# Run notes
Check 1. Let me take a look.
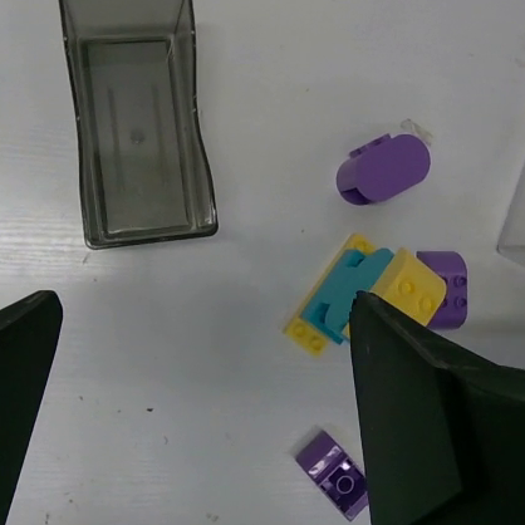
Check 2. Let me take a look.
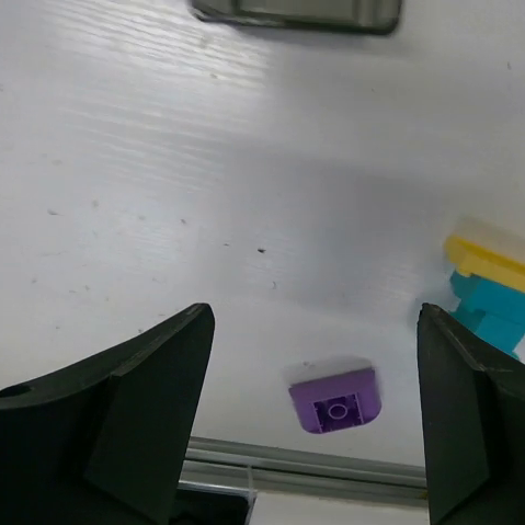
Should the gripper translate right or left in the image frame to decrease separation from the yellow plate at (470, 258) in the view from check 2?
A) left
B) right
B
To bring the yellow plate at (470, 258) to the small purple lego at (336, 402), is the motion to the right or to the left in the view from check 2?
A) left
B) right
A
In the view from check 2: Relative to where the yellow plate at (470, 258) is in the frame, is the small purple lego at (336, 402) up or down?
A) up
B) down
B
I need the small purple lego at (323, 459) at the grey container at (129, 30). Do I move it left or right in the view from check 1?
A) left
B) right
A
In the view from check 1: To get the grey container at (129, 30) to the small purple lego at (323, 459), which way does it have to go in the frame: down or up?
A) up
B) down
B
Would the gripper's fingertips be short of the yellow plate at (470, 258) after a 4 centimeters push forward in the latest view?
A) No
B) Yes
B
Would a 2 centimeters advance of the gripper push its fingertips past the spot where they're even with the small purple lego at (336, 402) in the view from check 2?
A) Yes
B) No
B
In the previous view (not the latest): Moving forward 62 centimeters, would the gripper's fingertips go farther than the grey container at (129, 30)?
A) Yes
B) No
A
